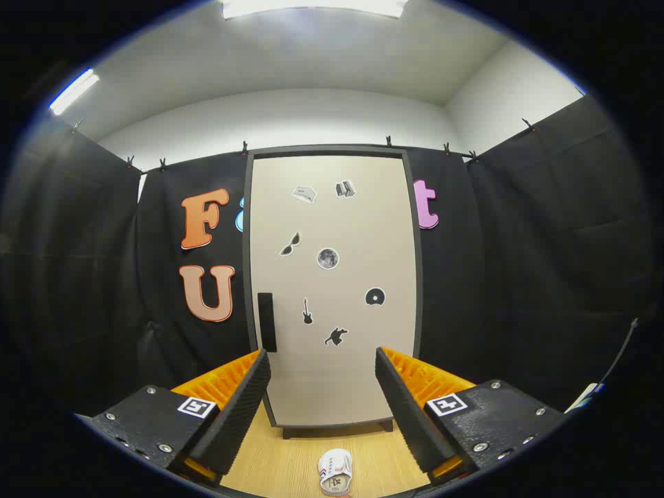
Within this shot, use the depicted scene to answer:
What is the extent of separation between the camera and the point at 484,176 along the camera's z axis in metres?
0.985

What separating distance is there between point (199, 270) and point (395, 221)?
2.857 ft

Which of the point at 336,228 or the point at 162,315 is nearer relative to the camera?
the point at 336,228

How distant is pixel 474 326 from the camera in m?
1.039

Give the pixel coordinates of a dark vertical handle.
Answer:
(267,321)

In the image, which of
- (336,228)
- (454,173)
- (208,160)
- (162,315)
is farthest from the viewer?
(454,173)

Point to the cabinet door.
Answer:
[353,228]

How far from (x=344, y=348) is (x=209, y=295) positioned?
2.388 ft

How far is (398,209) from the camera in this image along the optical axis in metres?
0.479

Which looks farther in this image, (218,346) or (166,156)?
(166,156)

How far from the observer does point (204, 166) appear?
0.962 m

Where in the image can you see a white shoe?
(335, 472)

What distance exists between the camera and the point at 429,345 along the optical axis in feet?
3.393

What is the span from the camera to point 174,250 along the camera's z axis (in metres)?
0.903

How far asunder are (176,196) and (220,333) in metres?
0.808

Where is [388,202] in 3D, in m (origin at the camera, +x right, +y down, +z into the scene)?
(0.124, -0.118, 0.480)

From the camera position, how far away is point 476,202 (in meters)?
1.069

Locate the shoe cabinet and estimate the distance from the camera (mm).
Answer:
(333, 290), 461 mm

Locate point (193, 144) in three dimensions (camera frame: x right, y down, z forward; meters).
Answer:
(-0.822, -0.737, 1.037)

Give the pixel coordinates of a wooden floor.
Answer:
(291, 463)

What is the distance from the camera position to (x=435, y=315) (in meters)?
1.054

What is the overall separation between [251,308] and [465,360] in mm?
1270
